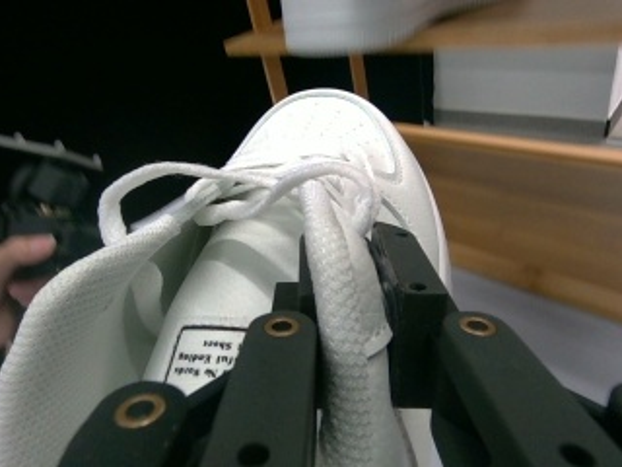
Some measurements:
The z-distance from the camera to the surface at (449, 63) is 1942 mm.
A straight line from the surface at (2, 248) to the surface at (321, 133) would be 287 mm long.
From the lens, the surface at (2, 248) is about 329 mm away.
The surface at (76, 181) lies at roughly 378 mm from the camera.
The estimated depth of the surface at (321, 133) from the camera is 186 mm.
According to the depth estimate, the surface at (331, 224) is 98 mm from the camera.
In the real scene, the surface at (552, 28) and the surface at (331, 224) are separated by 206 mm, point to point.
